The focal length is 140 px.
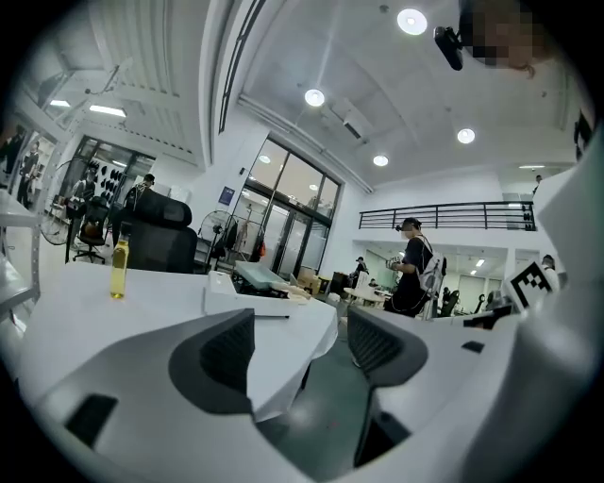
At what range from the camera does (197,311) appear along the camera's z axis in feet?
1.145

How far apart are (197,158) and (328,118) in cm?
378.2

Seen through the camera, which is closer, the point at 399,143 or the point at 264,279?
the point at 264,279

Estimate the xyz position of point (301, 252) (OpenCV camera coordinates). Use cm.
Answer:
(-3.6, 41.1, 486.8)

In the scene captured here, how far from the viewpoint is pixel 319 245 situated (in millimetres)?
5371

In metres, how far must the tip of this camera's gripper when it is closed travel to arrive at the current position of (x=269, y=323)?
0.433

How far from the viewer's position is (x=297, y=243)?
478.8 centimetres

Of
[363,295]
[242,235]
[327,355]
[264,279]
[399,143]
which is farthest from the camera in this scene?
[399,143]

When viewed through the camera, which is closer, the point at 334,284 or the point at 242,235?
the point at 242,235

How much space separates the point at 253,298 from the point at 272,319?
4.81 inches

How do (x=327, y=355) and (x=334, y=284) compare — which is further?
(x=334, y=284)

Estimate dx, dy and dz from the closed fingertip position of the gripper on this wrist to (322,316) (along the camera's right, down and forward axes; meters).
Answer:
(0.091, 0.329, 0.551)

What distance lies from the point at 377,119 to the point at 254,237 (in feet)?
17.136

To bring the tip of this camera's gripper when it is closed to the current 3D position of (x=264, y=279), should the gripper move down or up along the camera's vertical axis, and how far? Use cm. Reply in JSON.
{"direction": "down", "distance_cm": 11.5}

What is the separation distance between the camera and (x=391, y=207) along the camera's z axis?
4.906 metres

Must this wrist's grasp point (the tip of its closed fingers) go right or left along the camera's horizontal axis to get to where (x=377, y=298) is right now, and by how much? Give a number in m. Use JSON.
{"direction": "right", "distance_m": 0.987}

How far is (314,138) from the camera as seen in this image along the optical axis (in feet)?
14.081

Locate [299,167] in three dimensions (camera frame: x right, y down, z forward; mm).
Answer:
(-104, -2617, 4768)

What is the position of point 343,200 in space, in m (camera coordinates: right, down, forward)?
(1.680, -1.626, 5.544)

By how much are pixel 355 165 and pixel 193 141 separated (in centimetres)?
554.5

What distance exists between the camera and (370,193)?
5.978 m

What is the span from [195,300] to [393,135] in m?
5.912

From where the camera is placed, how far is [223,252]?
3169 millimetres

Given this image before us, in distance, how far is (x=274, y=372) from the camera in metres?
0.236

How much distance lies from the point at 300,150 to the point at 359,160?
247.1cm

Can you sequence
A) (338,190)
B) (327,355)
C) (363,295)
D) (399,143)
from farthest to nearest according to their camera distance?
1. (338,190)
2. (399,143)
3. (363,295)
4. (327,355)

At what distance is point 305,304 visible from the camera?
2.530ft
